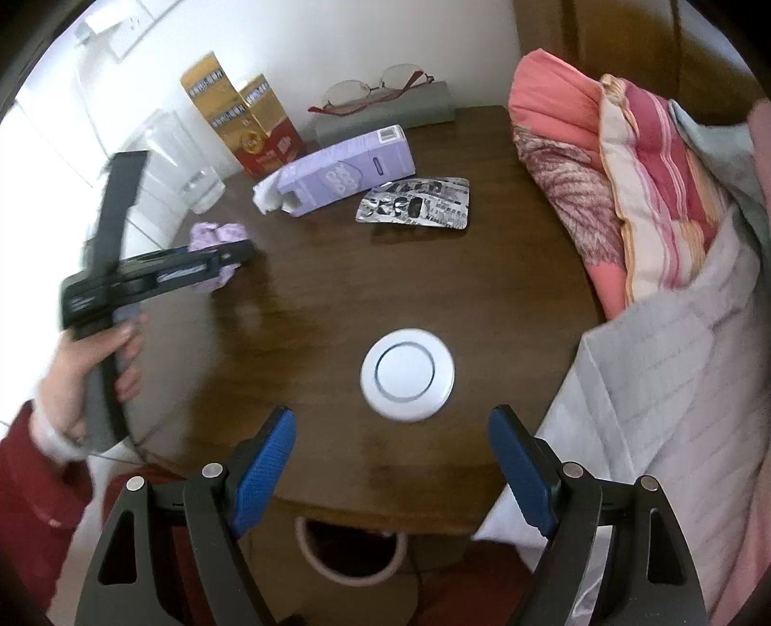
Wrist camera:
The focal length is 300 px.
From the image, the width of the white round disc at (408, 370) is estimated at 1.9 inches.
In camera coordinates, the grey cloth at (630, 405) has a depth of 4.0 inches.
